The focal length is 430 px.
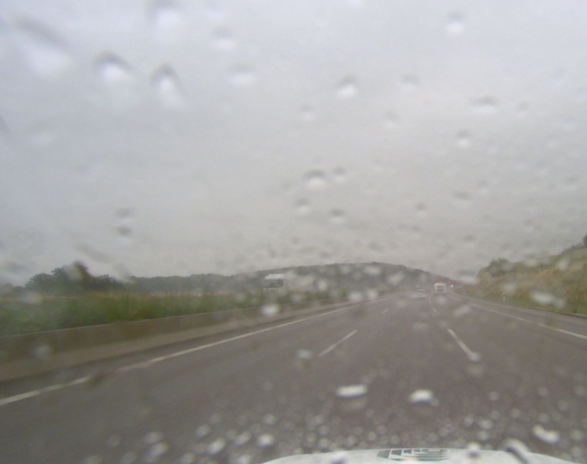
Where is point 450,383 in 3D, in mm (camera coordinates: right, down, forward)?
(2451, 2341, 6206)

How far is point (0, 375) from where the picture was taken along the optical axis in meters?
8.62

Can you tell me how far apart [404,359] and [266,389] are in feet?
11.0

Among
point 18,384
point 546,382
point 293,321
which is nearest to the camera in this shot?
point 546,382

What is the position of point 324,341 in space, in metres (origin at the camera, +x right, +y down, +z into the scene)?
(0.98, 3.30, 13.15)

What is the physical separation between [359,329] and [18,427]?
11.8 meters

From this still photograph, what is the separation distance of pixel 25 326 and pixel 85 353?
1.34 m

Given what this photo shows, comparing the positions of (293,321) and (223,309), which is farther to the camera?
(293,321)

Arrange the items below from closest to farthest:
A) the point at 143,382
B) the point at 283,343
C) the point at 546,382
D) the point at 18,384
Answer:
1. the point at 546,382
2. the point at 143,382
3. the point at 18,384
4. the point at 283,343

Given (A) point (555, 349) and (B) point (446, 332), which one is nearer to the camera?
(A) point (555, 349)

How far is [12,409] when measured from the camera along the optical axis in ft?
22.3

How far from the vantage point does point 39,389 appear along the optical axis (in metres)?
7.94

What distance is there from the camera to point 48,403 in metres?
6.87

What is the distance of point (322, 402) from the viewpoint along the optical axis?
5.55m

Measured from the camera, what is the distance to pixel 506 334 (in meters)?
12.3

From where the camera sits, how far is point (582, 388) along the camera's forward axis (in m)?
5.22

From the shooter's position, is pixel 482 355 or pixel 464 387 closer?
pixel 464 387

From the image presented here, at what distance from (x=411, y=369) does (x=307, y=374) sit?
6.24 ft

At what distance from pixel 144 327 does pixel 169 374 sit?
160 inches

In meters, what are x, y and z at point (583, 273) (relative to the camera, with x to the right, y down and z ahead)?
(23.65, 3.08, 30.55)

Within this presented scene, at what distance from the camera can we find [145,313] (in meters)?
13.9

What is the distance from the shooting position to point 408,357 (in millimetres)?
8950

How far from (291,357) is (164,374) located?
258 centimetres
